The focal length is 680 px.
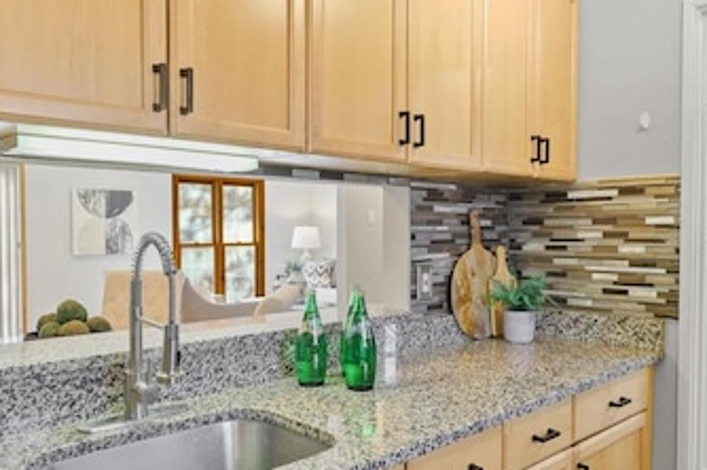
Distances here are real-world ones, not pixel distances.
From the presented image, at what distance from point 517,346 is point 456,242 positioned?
17.4 inches

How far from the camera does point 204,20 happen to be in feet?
4.69

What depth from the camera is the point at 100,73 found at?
4.23ft

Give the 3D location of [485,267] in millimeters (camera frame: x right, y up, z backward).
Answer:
(502, -125, -2536)

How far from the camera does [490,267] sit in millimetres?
2543

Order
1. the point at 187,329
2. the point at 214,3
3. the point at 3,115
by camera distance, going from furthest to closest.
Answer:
the point at 187,329
the point at 214,3
the point at 3,115

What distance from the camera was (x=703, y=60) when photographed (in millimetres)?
2247

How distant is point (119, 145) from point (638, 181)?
174 cm

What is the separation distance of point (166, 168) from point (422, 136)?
2.28 feet

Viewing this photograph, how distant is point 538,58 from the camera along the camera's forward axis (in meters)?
2.32

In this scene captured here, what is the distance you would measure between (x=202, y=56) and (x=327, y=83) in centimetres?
35

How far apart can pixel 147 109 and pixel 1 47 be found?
0.88ft

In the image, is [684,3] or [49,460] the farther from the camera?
[684,3]

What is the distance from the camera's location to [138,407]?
58.1 inches

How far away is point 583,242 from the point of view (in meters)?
2.54

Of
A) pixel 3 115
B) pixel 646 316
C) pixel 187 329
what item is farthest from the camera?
pixel 646 316

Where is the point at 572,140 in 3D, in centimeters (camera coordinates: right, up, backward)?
(82, 35, -251)

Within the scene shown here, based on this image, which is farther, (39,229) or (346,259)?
(346,259)

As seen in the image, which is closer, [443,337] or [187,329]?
[187,329]

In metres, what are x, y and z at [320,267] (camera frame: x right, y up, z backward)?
(-0.23, -0.23, -4.77)

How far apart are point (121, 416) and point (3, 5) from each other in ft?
2.84

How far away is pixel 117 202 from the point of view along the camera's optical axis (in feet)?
7.53

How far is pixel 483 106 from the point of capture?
209 cm
